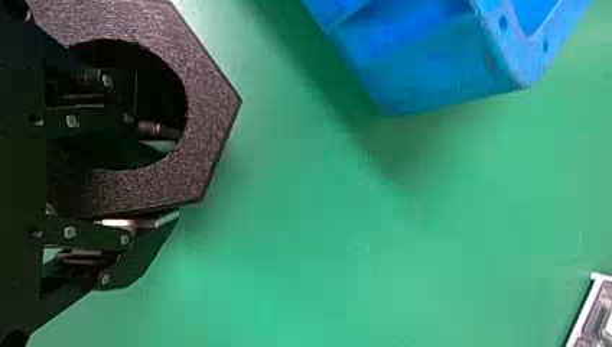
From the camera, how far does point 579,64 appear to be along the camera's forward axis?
13.57 inches
